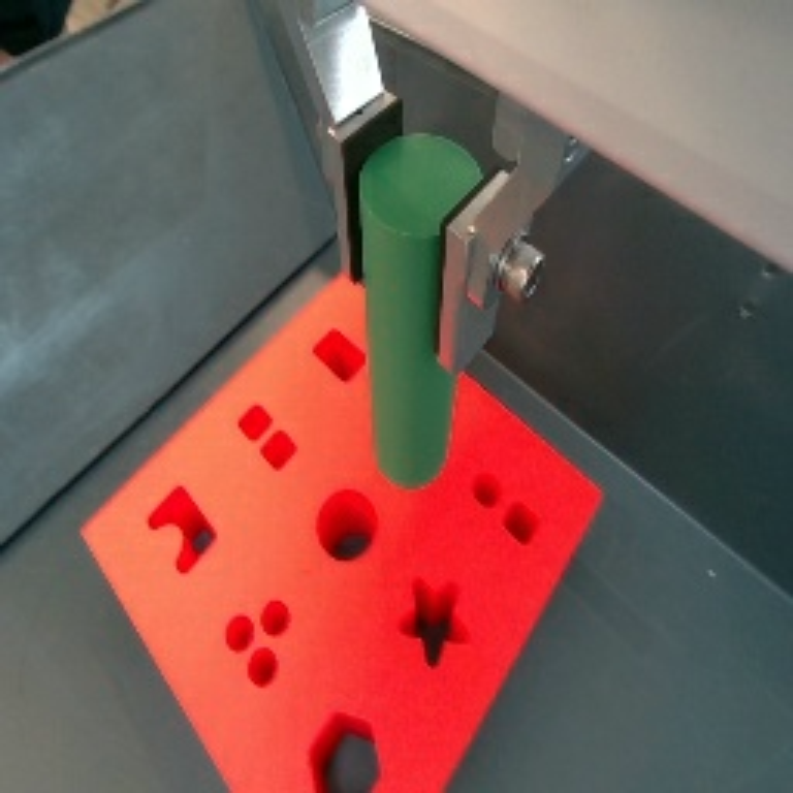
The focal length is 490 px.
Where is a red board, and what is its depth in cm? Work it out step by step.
Pixel: (292, 599)
Edges: (187, 427), (489, 707)
Span in pixels = sqrt((489 - 187)**2 + (707 - 427)**2) = 412 px
Physical span ~ 22.7 cm
Depth = focal length * physical span / span in pixels = 490 * 22.7 / 412 = 27.0 cm
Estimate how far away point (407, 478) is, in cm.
18.9
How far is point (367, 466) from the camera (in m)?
0.31
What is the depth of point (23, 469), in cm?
34.4
